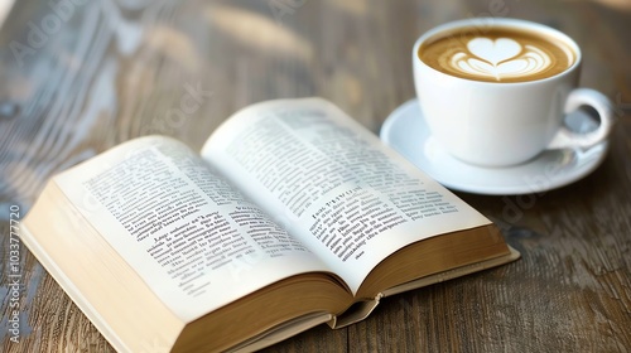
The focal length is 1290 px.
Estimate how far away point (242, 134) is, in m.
0.774
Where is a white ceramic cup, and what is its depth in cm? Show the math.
Pixel: (506, 106)
Edge pixels: (418, 96), (612, 119)
Size in pixels = √((612 - 418)² + (119 - 96)²) = 195 px
Physical size ≈ 11.6 cm
Depth = focal length · physical size / size in pixels = 1290 · 11.6 / 195 = 76.7 cm
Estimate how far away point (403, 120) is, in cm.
83.3
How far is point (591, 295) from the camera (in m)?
0.687
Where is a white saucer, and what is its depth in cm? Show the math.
Pixel: (483, 178)
Edge pixels: (383, 140), (592, 170)
Size in pixels = √((592 - 383)² + (170 - 140)²) = 211 px
Physical size ≈ 12.9 cm
Depth = focal length · physical size / size in pixels = 1290 · 12.9 / 211 = 78.9 cm
